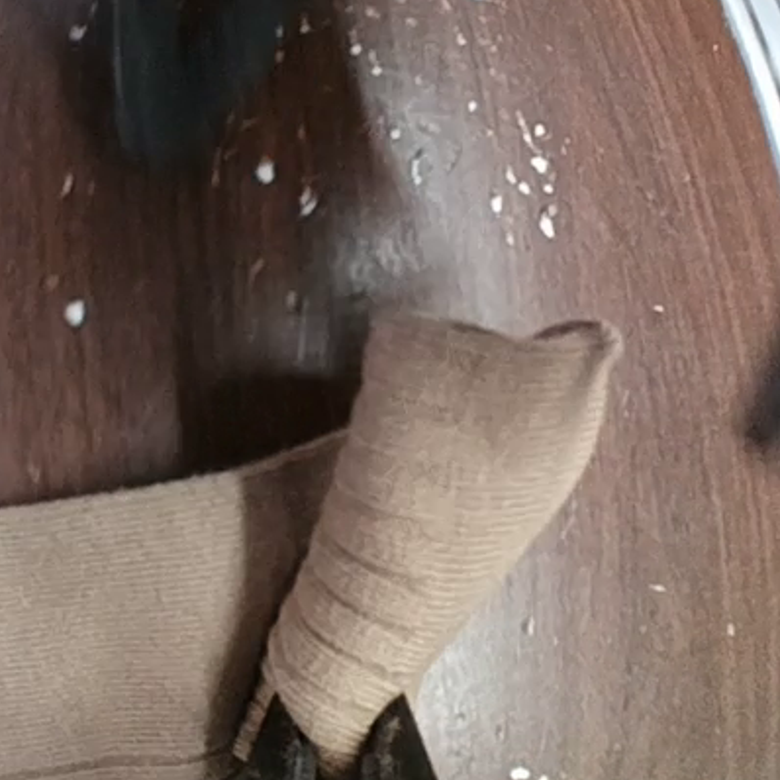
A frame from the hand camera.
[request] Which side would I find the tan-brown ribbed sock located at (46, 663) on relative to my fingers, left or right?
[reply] left
